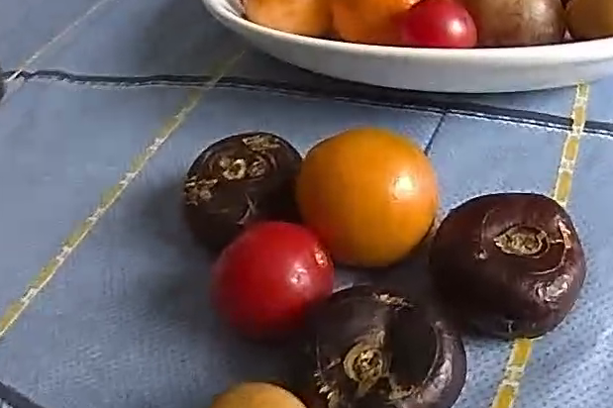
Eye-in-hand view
Q: If a plate must go to the right of both the dark fruit seen at (x=507, y=263) and the orange-yellow fruit seen at (x=364, y=188) in the image, which one must it go beside, the orange-yellow fruit seen at (x=364, y=188) or the dark fruit seen at (x=507, y=263)?
A: The dark fruit.
Q: Seen from the camera, does reaching the red fruit seen at (x=276, y=268) from its right put the hand between the dark fruit seen at (x=507, y=263) and the red fruit seen at (x=276, y=268)?
A: Yes.
Q: If this photo were turned upside down, which would then appear higher in it: the dark fruit seen at (x=507, y=263) or the orange-yellow fruit seen at (x=364, y=188)?
A: The dark fruit.
